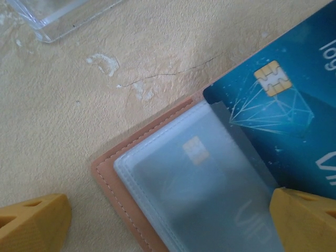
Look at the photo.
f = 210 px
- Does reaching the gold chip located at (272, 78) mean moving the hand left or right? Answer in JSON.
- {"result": "right"}
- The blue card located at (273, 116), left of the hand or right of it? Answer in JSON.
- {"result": "right"}
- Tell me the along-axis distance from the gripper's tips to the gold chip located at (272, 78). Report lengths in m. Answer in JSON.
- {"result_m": 0.010}
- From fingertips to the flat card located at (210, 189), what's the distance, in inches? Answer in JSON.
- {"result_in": 0.8}
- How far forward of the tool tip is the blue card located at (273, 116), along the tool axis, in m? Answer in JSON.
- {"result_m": 0.006}
